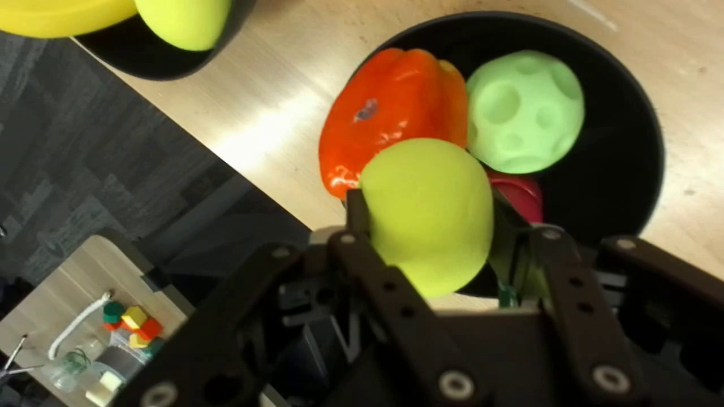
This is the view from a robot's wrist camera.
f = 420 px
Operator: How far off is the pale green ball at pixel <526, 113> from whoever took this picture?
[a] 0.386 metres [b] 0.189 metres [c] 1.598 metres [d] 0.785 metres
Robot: [b]
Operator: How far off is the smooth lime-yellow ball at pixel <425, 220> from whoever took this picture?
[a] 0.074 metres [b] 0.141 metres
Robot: [b]
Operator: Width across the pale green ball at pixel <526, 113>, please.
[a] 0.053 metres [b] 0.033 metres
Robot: [a]
